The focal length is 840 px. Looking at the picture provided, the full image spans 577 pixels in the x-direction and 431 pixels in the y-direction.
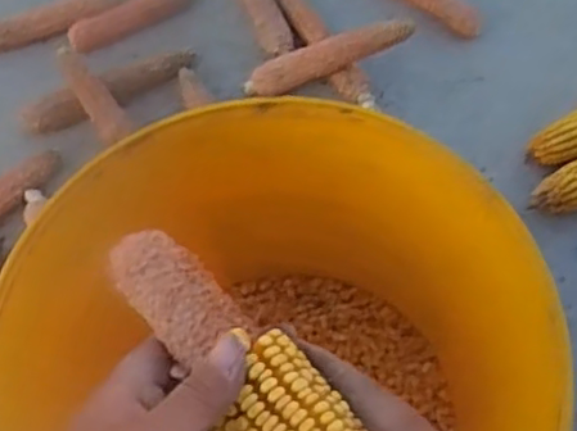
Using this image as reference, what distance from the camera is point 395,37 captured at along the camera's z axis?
81.0cm

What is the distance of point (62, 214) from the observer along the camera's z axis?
0.455 meters

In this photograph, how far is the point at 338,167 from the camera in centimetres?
53.4

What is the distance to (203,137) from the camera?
0.486 meters

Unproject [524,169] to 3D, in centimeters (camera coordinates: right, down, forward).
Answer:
(23.0, -4.4, 79.6)

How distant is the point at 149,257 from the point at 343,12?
0.600m

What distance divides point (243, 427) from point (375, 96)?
0.585 m

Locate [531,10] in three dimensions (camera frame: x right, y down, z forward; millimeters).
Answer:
(254, -215, 859)

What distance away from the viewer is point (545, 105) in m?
0.819

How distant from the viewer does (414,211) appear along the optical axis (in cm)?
53.9

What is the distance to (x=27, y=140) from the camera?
2.724 feet

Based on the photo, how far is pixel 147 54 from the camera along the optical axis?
86.5 centimetres

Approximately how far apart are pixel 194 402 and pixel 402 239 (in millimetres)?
305

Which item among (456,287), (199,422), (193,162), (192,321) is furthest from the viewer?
(456,287)

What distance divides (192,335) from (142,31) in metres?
0.602

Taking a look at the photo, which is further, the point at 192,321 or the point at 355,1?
the point at 355,1

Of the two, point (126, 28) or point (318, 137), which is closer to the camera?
point (318, 137)

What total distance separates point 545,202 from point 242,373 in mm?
532

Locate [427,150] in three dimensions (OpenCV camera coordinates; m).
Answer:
(0.080, -0.037, 0.477)

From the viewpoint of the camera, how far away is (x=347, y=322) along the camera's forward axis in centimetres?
69.6

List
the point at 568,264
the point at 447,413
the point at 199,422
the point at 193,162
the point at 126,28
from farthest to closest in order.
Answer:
the point at 126,28, the point at 568,264, the point at 447,413, the point at 193,162, the point at 199,422

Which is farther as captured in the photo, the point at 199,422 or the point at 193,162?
the point at 193,162

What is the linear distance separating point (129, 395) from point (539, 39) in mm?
661
